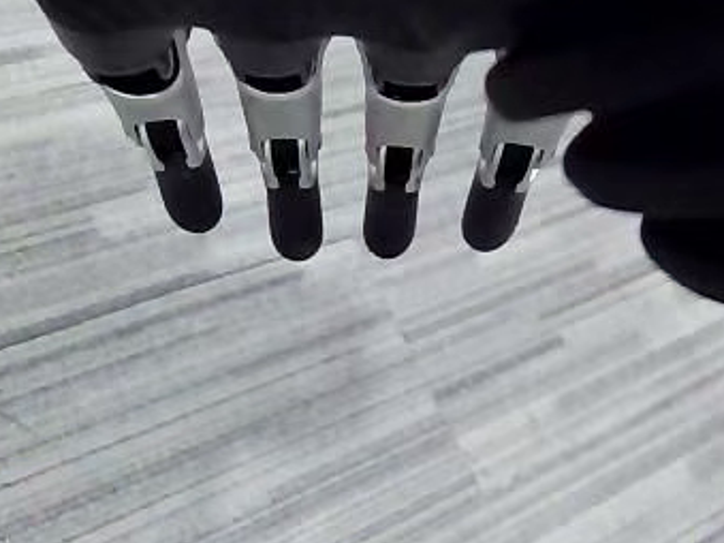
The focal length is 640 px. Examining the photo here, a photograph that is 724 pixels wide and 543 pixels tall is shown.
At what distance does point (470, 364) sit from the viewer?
2.224 ft

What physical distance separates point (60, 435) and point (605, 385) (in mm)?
549

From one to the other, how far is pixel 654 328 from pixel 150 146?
72.3cm

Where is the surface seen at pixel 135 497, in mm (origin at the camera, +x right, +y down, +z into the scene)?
(-195, 195, 560)

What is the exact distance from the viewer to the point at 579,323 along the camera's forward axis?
0.727 meters

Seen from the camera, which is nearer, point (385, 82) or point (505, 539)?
point (385, 82)

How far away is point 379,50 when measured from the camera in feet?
0.280

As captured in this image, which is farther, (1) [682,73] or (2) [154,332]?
(2) [154,332]

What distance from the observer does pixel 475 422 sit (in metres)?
0.652

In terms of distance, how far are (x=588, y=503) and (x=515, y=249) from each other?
0.975 feet

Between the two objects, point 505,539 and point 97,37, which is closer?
point 97,37

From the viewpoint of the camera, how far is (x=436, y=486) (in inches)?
24.21

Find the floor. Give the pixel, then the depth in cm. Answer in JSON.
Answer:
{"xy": [359, 430], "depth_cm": 62.4}

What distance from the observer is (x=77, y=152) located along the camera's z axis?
675mm

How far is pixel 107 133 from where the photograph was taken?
0.691 meters

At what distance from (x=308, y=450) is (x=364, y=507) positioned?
0.250 ft

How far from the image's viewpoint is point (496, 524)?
0.611 metres

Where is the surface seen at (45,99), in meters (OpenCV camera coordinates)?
(-0.309, -0.166, 0.690)
